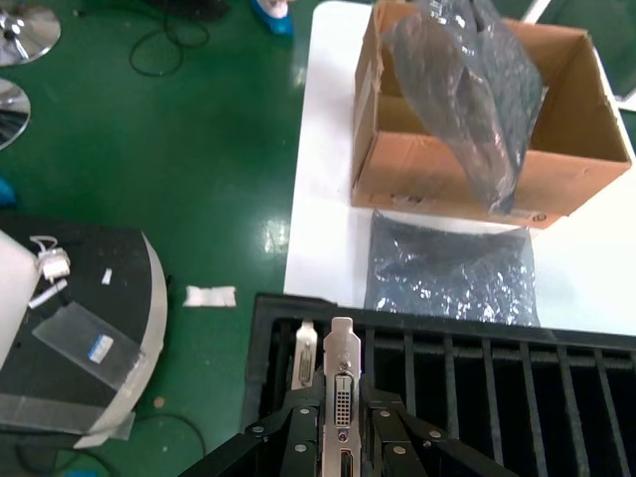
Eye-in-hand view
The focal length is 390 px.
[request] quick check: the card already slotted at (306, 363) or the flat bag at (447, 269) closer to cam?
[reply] card already slotted
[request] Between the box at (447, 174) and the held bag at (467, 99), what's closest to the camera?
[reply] held bag
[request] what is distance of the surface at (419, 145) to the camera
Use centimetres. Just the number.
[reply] 44.4
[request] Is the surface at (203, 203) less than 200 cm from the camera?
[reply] Yes.
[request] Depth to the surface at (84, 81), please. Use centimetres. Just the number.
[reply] 149.0
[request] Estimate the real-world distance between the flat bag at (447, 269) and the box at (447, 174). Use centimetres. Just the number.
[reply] 12.8
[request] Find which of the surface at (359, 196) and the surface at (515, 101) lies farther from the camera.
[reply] surface at (359, 196)
